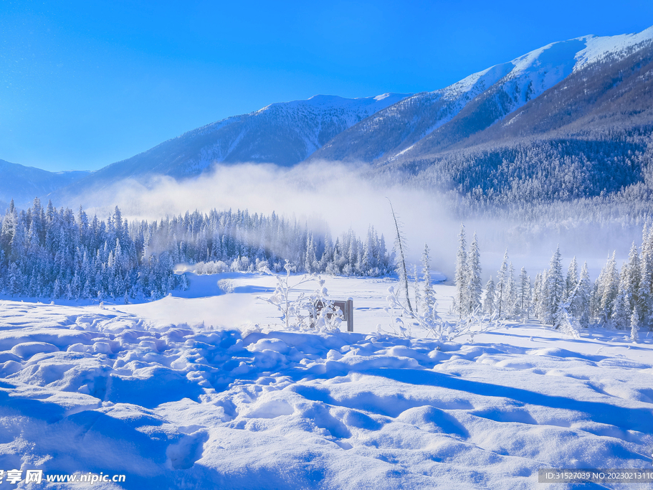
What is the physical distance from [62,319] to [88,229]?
2929 inches

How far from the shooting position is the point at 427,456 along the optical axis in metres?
3.30

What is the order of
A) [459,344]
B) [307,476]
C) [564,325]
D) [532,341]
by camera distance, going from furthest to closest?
[564,325] > [532,341] > [459,344] > [307,476]

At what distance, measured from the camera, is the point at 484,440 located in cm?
362

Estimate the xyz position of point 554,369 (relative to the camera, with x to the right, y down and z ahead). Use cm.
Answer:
(414, 225, 578)

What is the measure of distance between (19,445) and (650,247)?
45.9 meters

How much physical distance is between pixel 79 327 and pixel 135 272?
62.5 meters

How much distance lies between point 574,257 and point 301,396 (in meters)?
46.0

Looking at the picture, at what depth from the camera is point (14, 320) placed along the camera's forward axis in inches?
327

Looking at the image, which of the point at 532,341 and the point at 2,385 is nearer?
the point at 2,385

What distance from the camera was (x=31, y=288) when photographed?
169ft

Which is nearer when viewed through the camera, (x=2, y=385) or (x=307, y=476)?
(x=307, y=476)

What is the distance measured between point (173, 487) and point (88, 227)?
83.1 m

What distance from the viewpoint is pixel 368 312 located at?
37.7m

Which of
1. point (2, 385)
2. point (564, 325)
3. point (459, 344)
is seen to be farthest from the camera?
point (564, 325)

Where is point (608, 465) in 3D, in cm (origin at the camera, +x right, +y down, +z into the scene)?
(282, 220, 316)

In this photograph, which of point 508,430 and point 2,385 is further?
point 2,385

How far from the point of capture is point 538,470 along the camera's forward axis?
3.05 metres

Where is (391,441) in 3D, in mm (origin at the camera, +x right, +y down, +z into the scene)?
(730, 2179, 3618)

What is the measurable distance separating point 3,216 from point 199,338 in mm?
78517

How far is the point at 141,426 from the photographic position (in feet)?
11.9

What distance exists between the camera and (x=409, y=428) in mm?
3819

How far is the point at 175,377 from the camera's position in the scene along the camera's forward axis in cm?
539
